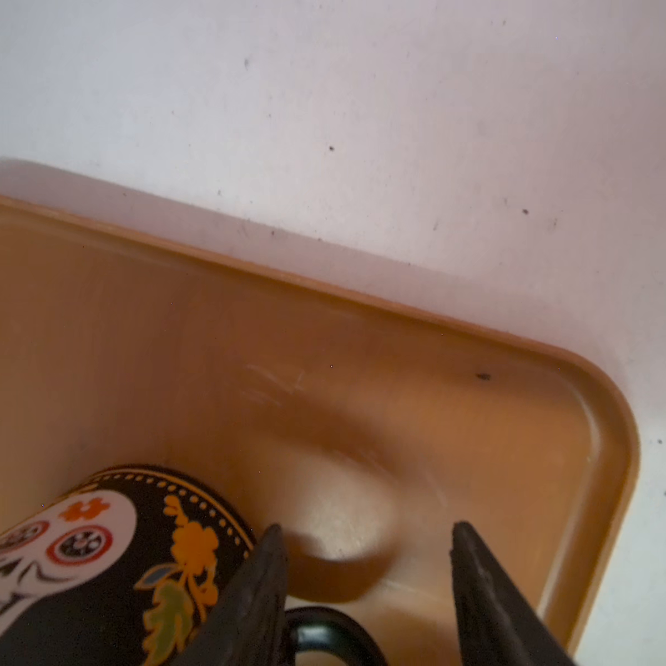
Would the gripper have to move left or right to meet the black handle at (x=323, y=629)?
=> left
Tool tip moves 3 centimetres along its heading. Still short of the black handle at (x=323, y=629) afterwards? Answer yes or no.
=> No.
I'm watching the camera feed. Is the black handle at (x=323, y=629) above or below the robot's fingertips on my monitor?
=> Below.
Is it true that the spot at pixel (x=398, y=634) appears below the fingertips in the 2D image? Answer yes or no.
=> Yes.
